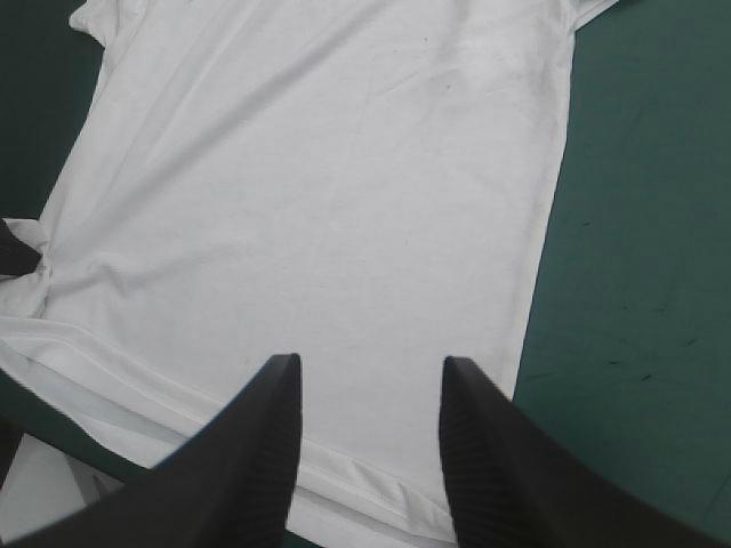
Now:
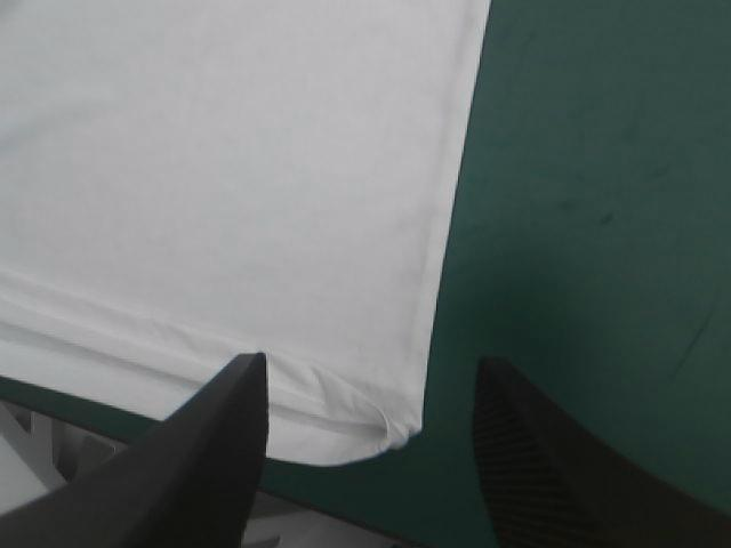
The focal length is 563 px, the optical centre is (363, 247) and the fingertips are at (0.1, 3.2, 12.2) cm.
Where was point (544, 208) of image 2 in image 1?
[595, 362]
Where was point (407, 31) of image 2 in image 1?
[489, 213]
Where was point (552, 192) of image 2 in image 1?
[602, 349]
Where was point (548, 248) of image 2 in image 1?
[599, 396]
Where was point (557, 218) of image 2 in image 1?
[606, 371]
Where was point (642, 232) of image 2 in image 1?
[675, 391]
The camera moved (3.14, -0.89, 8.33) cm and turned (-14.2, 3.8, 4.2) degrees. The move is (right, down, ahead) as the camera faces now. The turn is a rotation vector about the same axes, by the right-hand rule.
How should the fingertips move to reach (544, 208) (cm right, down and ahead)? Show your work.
Match in image 1: (595, 362)
Lens distortion: small
Without the rotation = (595, 362) rotated by (14.2, -3.8, -4.2) degrees = (552, 205)
Parallax in x = 552 - 544 = 8 px, too small to triangulate
Estimated depth: about 26.8 cm
Right of the camera = (x - centre x) * depth / focal length = (544 - 363) * 26.8 / 563 = 8.6 cm
Down from the camera = (y - centre y) * depth / focal length = (208 - 247) * 26.8 / 563 = -1.9 cm
From the fingertips = (right, down, depth) - fingertips = (8.6, -1.9, 26.8) - (0.1, 3.2, 12.2) = (8.5, -5.1, 14.6) cm
Would closing now pinch that exact spot? no
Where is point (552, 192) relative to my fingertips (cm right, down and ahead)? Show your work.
Match in image 1: (602, 349)
Lens distortion: small
Without the rotation = (602, 349) rotated by (14.2, -3.8, -4.2) degrees = (558, 192)
Parallax in x = 558 - 552 = 6 px, too small to triangulate
Estimated depth: about 26.8 cm
Right of the camera = (x - centre x) * depth / focal length = (552 - 363) * 26.8 / 563 = 9.0 cm
Down from the camera = (y - centre y) * depth / focal length = (192 - 247) * 26.8 / 563 = -2.6 cm
From the fingertips = (right, down, depth) - fingertips = (9.0, -2.6, 26.8) - (0.1, 3.2, 12.2) = (8.9, -5.8, 14.6) cm
Would closing now pinch that exact spot? no
